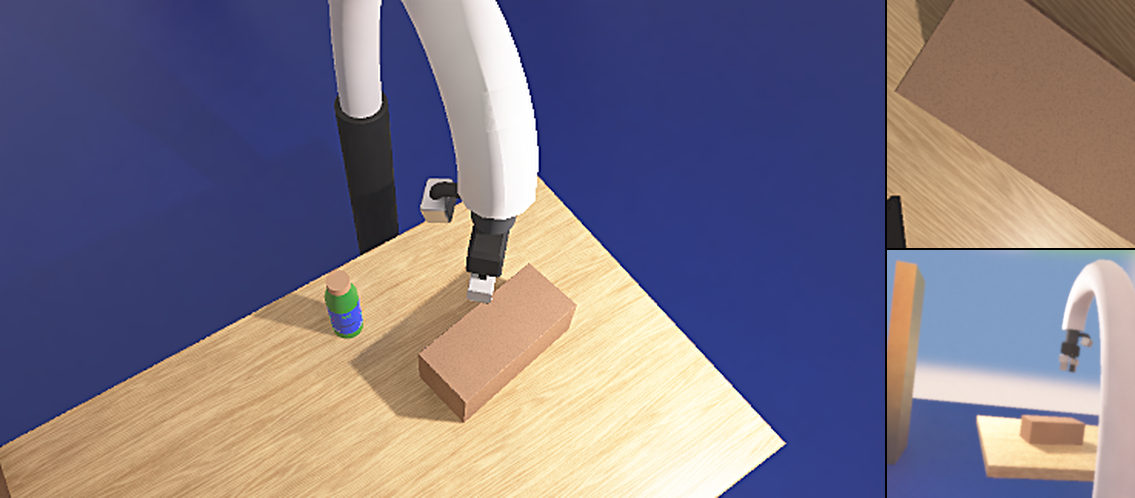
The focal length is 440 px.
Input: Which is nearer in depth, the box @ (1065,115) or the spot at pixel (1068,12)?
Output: the box @ (1065,115)
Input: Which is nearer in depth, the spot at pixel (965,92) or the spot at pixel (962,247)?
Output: the spot at pixel (965,92)
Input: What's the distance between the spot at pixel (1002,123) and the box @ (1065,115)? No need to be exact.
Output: around 4 cm
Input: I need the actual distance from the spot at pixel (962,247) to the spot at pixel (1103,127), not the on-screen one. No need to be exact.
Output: around 18 cm
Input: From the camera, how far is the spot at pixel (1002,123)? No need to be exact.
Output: around 26 cm
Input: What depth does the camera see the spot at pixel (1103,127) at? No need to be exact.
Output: around 26 cm
